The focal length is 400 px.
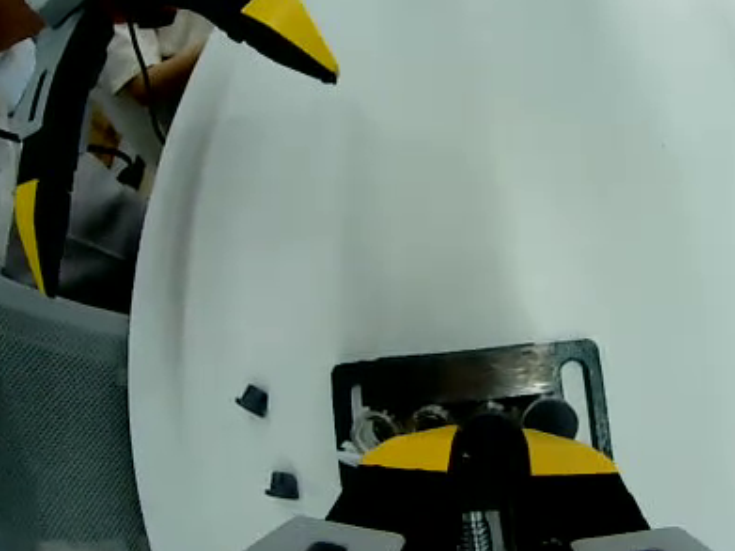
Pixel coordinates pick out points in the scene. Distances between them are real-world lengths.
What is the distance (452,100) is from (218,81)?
0.736 ft

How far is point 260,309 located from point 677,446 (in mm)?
249

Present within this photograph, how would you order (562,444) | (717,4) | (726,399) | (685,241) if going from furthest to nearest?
(717,4) > (685,241) > (726,399) > (562,444)

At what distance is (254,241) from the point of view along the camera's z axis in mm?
256

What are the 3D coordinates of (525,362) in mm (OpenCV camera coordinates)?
(61, 36, 147)

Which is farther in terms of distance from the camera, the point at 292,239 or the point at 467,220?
the point at 292,239

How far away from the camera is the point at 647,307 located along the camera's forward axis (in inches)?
6.74

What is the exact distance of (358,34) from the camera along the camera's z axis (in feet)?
0.948

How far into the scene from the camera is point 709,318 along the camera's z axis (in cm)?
15.7

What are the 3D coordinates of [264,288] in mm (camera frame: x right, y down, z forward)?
(-65, 9, 244)

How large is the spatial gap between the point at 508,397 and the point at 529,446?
5.5cm

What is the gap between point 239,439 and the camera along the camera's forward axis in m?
0.224

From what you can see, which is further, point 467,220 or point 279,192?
point 279,192

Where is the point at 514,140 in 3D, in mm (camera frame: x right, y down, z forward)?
(87, -83, 220)

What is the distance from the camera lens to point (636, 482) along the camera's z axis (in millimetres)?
150

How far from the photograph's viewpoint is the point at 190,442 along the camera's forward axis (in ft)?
0.769

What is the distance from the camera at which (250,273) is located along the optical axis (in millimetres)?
250

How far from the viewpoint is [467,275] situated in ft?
0.680

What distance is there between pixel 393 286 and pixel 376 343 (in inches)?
1.26

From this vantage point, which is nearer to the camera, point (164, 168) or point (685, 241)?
point (685, 241)

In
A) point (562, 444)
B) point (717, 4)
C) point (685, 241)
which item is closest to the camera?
point (562, 444)

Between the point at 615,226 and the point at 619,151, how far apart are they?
0.052 metres

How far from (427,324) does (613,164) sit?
5.72 inches
